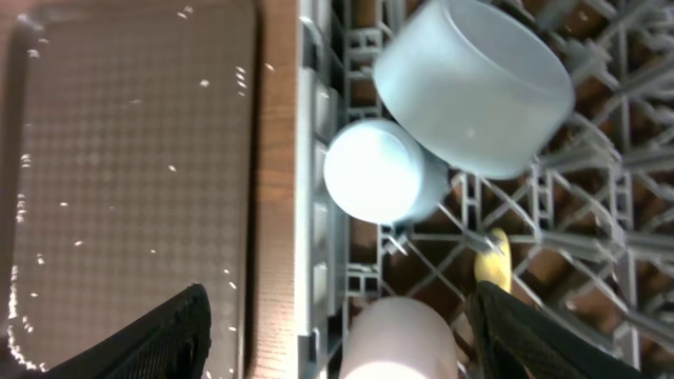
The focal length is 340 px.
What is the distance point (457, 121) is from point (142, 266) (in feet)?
1.055

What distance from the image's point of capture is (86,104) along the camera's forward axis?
1.189ft

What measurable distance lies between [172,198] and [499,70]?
0.985 ft

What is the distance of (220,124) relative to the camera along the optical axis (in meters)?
0.325

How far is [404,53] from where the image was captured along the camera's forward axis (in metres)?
0.186

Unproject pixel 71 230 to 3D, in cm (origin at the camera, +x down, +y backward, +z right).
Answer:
(4.5, -36.0, -27.9)

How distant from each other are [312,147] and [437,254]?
13.6 cm

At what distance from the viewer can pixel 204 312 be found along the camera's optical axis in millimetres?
93

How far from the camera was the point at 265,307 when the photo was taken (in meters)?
0.310

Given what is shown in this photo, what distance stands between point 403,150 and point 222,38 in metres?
0.240

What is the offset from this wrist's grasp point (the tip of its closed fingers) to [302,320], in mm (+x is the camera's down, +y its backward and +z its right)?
(42, -104, -18)

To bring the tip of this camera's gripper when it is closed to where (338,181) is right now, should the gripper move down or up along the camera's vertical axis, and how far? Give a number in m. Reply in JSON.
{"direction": "up", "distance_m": 0.038}

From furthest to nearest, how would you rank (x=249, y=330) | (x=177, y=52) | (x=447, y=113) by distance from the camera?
(x=177, y=52) > (x=249, y=330) > (x=447, y=113)

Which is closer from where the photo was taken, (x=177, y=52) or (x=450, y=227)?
(x=450, y=227)

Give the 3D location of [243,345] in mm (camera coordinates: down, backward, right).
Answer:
(144, -310, -82)

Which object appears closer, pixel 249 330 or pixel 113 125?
pixel 249 330

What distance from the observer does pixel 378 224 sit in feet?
0.905

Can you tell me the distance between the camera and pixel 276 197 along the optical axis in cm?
31.2

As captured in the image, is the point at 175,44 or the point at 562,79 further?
the point at 175,44

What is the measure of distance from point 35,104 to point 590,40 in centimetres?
53.8

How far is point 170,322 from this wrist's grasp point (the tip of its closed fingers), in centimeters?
4.2

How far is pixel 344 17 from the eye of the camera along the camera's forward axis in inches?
11.23

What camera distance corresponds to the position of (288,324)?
0.999 ft

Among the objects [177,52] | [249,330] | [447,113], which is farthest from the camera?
[177,52]

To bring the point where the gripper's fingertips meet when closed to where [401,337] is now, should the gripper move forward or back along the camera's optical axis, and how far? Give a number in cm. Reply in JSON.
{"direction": "forward", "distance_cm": 8.9}

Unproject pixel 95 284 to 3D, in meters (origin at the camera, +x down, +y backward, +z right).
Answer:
(0.100, -0.350, -0.246)

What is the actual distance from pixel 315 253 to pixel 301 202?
3.3cm
